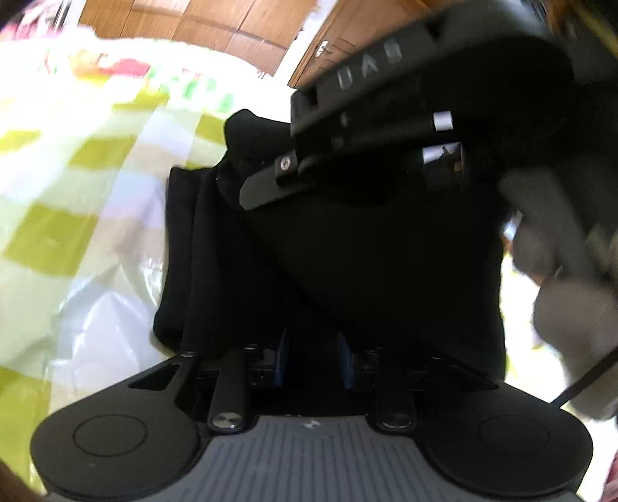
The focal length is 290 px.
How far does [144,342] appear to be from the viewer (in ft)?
0.38

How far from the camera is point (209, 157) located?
0.880 feet

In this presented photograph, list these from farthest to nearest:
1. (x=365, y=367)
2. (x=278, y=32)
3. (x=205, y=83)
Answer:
(x=278, y=32), (x=205, y=83), (x=365, y=367)

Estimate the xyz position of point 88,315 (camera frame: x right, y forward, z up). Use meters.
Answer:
(-0.106, 0.105, -0.022)

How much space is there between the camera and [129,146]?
0.20m

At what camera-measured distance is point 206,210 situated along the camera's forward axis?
6.85 inches

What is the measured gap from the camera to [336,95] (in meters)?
0.06

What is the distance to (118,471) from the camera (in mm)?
36

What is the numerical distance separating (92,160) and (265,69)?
2086 millimetres

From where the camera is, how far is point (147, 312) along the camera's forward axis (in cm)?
12.7

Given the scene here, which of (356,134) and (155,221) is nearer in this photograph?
(356,134)

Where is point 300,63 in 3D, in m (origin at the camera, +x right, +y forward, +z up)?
(-0.107, 2.139, 1.866)

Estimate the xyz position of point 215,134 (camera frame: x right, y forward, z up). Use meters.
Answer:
(-0.115, 0.303, 0.160)

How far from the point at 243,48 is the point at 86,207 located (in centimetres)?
208.7

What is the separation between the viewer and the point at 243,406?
0.212 feet

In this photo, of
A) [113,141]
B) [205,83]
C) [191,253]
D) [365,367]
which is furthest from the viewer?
[205,83]

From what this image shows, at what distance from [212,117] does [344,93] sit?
338 mm

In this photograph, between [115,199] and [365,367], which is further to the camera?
[115,199]

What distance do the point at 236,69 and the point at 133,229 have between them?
2.873ft

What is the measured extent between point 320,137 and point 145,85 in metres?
0.43

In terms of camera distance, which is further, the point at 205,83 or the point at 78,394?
the point at 205,83

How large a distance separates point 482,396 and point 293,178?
99mm

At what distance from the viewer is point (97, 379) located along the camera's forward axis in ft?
0.29
